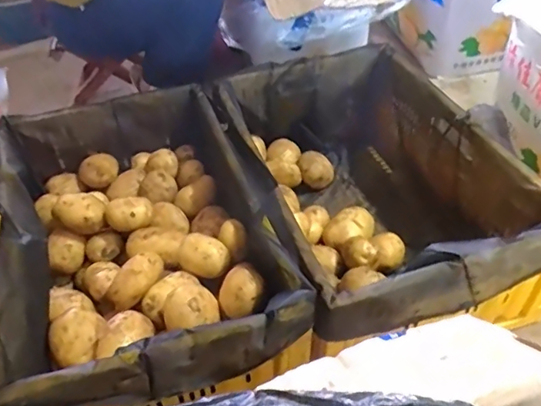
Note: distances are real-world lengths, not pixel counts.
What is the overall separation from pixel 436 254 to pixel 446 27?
826 mm

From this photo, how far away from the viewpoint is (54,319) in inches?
26.94

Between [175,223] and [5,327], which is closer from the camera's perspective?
[5,327]

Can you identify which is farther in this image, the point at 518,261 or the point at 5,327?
the point at 518,261

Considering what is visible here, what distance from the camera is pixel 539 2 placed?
3.050ft

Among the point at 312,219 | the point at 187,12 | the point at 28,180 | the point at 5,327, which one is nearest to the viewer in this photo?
the point at 5,327

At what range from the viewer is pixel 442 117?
94.7cm

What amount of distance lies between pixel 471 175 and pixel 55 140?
76.1cm

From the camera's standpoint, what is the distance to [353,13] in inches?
41.60

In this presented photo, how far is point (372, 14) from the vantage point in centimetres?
107.3

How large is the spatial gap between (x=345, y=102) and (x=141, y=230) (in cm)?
54.8

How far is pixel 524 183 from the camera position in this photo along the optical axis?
0.781 metres

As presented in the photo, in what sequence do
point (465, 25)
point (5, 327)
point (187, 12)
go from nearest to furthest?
point (5, 327), point (187, 12), point (465, 25)

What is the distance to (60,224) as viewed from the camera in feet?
2.703

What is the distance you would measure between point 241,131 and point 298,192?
25.8 cm

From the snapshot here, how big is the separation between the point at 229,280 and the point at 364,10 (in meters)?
0.667

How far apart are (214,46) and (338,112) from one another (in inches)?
13.03

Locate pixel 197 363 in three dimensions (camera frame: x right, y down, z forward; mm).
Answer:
(-84, 184, 579)

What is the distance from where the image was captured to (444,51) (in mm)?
1329

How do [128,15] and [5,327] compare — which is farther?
[128,15]

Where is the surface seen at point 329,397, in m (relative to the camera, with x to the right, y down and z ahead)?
(0.050, 0.166, 0.435)

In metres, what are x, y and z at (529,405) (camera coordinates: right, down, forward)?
(0.209, 0.164, 0.420)

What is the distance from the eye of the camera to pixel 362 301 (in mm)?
633
